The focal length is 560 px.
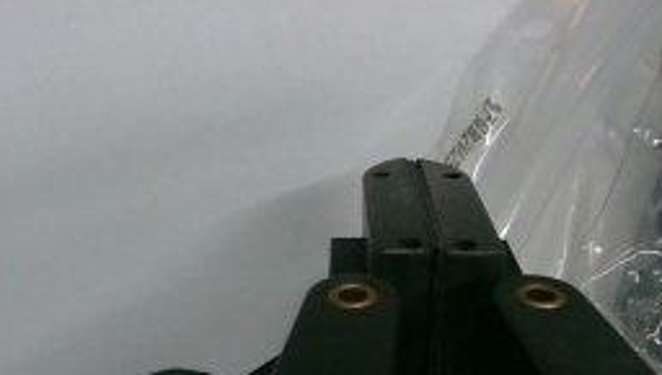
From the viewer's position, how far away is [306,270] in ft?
0.359

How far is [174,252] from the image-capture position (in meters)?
0.106

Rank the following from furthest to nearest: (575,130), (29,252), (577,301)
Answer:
1. (575,130)
2. (29,252)
3. (577,301)

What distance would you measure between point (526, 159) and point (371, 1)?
5.9 centimetres

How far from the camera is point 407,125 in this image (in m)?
0.131

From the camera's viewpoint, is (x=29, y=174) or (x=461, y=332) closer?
(x=461, y=332)

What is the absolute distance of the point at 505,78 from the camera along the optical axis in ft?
0.462

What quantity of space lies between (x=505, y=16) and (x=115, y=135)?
4.20 inches

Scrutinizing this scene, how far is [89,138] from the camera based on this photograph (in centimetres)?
11.4

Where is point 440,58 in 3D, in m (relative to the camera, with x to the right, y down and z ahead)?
(0.028, -0.033, 0.144)

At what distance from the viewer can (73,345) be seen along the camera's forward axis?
3.76 inches

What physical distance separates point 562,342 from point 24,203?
9.4cm

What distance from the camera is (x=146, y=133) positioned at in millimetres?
117

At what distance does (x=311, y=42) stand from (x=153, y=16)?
0.036m

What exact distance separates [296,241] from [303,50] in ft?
0.162

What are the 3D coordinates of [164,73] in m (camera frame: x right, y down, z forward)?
(-0.035, -0.024, 0.125)

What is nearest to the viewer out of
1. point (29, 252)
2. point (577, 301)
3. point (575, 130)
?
point (577, 301)

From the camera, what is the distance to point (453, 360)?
0.263ft

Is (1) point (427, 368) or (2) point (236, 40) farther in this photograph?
(2) point (236, 40)

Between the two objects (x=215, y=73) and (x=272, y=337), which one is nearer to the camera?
(x=272, y=337)

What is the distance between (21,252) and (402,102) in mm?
84

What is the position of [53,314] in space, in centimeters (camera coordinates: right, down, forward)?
(-4.7, 2.2, 9.7)

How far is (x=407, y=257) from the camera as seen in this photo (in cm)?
8.0
